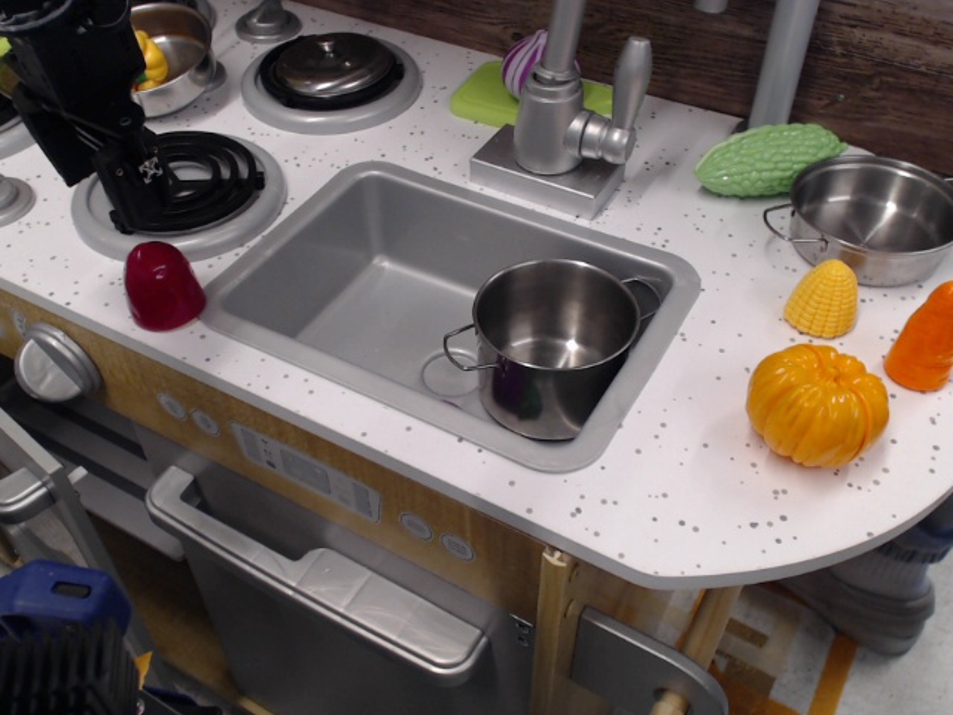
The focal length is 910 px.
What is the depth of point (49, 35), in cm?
38.3
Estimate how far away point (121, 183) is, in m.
0.420
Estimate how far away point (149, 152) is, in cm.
41.7
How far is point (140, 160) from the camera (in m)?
0.412
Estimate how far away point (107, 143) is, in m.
0.422
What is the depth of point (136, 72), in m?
0.424
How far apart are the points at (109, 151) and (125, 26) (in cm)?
5.7
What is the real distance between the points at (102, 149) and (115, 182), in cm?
1.5
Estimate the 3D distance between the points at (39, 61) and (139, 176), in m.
0.061
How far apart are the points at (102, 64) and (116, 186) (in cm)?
5.4
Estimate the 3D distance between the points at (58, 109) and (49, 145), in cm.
5.2
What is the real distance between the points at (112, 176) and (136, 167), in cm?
1.2
